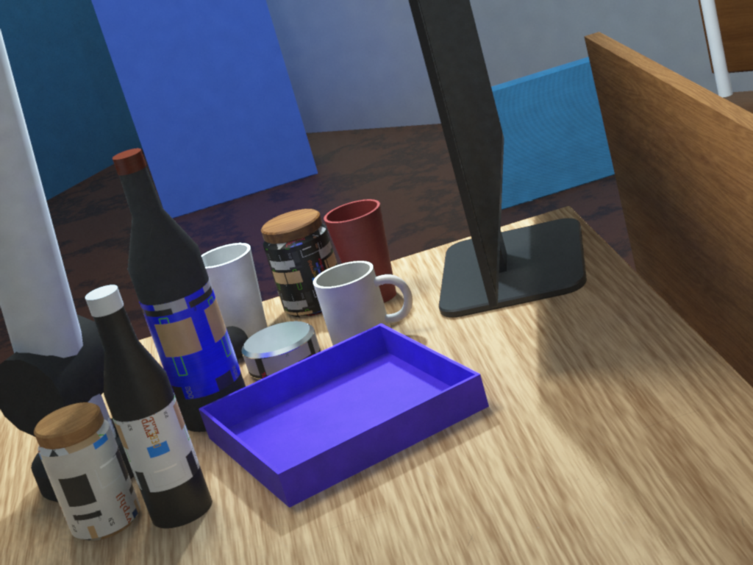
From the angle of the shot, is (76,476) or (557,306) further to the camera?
(557,306)

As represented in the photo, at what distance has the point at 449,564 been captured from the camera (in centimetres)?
114.2

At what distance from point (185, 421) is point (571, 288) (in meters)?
0.445

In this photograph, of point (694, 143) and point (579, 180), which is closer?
point (694, 143)

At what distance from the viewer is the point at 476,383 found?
1365 millimetres

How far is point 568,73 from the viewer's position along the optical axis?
12.821 ft

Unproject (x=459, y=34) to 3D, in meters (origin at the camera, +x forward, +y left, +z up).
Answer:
(1.604, -0.093, 0.279)

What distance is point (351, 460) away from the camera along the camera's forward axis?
1.319 meters

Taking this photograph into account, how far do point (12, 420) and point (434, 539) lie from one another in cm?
48.3

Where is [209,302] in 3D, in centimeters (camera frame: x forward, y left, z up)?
(146.9, 17.3, -2.1)

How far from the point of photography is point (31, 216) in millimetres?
1342

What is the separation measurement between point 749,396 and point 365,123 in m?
4.047

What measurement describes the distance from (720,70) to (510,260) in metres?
1.336

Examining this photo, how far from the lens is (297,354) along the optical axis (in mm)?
1564

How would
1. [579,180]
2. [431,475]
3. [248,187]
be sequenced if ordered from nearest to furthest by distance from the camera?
[431,475], [579,180], [248,187]

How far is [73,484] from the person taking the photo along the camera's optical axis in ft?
4.310

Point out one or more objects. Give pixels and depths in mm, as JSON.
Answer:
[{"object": "cup", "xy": [236, 287], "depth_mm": 1665}]

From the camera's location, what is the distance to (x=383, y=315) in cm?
159.0
